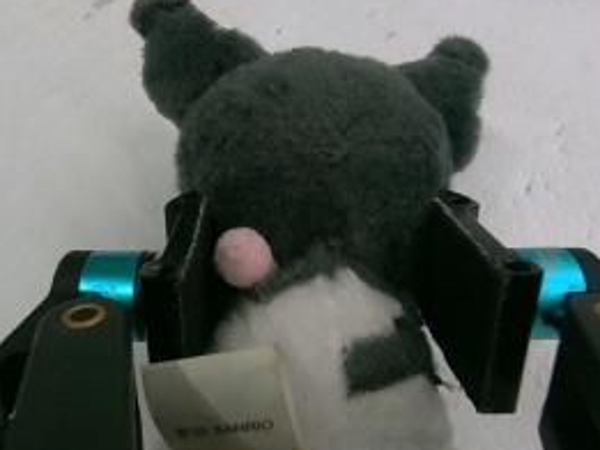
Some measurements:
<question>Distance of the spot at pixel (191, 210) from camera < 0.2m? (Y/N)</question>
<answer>Y</answer>
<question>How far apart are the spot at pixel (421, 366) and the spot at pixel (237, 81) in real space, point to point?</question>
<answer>0.053m</answer>
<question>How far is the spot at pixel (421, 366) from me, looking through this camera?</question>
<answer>0.079m</answer>
